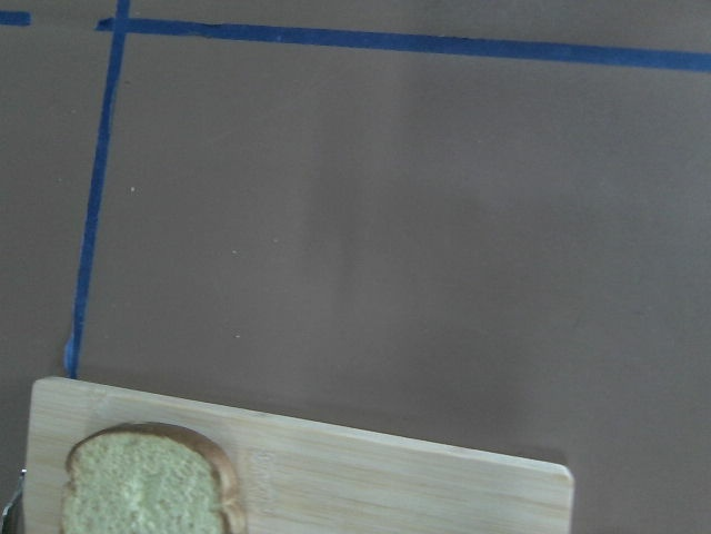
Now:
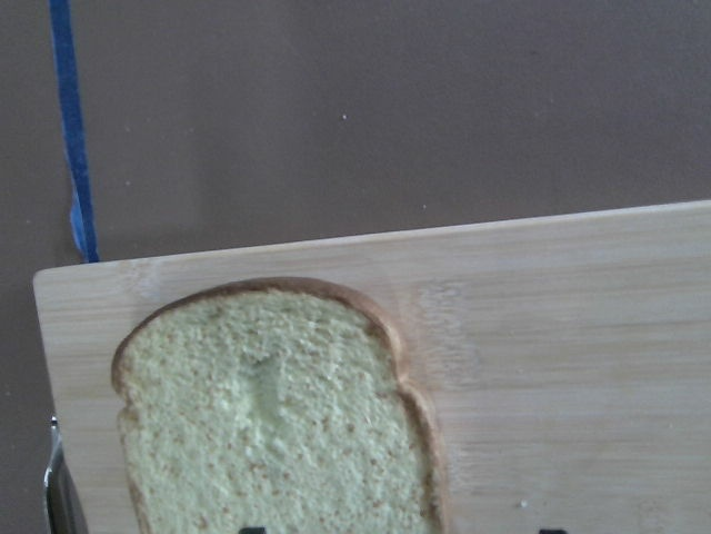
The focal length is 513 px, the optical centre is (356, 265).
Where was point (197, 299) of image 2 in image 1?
[125, 431]
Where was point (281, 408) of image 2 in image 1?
[157, 505]
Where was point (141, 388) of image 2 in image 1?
[81, 473]
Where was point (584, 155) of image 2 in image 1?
[358, 396]
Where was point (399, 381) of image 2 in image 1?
[222, 505]
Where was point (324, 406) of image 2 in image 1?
[180, 509]
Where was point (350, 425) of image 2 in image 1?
[191, 523]
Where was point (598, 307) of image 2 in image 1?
[341, 486]
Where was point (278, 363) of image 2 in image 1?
[160, 478]
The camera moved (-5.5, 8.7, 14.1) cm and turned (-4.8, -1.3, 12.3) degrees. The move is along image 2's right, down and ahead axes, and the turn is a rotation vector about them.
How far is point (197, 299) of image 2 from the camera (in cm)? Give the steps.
In image 1: (125, 431)
Lens distortion: small
With the camera's turn undone = (125, 431) rotated by (4.8, 1.3, -12.3) degrees = (179, 426)
Parallax in y = 426 − 299 = 127 px
Pixels from centre = 426 − 265 = 161 px
Depth = (focal length × move down − pixels from centre × move ahead) / parallax = (513 × 8.7 − 161 × 14.1) / 127 = (4463.1 − 2270.1) / 127 = 2193 / 127 = 17.3 cm
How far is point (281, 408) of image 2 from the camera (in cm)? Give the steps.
In image 1: (157, 505)
Lens distortion: small
With the camera's turn undone = (157, 505) rotated by (4.8, 1.3, -12.3) degrees = (226, 487)
Parallax in y = 487 − 408 = 79 px
Pixels from centre = 487 − 265 = 222 px
Depth = (focal length × move down − pixels from centre × move ahead) / parallax = (513 × 8.7 − 222 × 14.1) / 79 = (4463.1 − 3130.2) / 79 = 1332.9 / 79 = 16.9 cm
